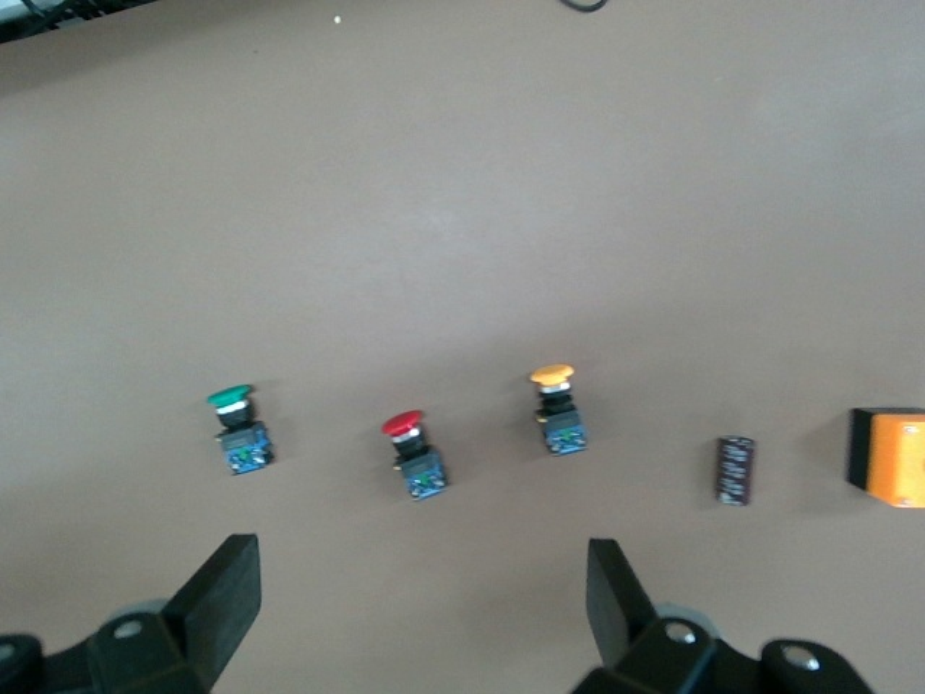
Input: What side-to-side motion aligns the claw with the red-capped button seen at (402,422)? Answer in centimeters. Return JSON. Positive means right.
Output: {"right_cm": -4.4}
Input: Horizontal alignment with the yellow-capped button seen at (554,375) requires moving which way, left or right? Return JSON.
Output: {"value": "right"}
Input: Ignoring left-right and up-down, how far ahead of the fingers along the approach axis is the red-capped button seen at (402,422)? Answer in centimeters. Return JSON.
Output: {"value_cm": 35.0}
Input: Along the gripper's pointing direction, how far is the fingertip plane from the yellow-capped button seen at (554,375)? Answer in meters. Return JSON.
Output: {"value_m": 0.348}
